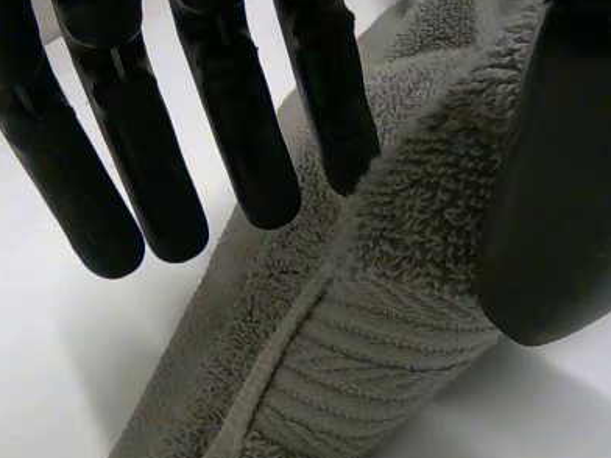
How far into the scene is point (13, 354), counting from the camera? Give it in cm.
Roughly 21.9 centimeters.
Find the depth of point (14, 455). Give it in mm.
Roughly 182 millimeters.
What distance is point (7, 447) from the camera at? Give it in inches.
Roughly 7.3 inches.
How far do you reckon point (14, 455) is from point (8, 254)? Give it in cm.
Roughly 12.0 centimeters.
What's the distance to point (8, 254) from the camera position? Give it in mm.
Roughly 277 millimeters.
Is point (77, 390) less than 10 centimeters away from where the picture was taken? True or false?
False.
